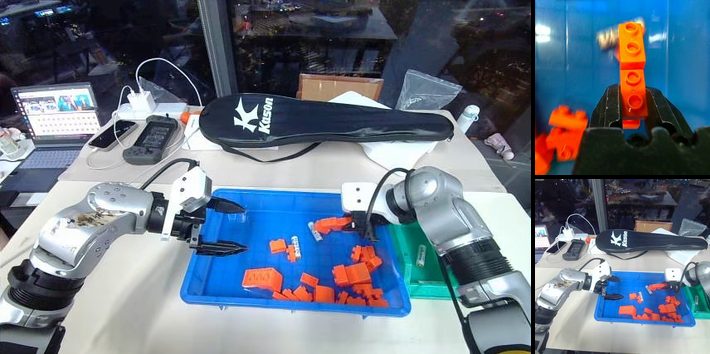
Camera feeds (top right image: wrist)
The depth of pixel (547, 62) is 12.4 centimetres.
Along the camera's viewing axis, the long orange brick at (632, 71) is 9.6 centimetres out.
Seen from the camera, pixel (558, 11) lies at a depth of 12.5 centimetres.
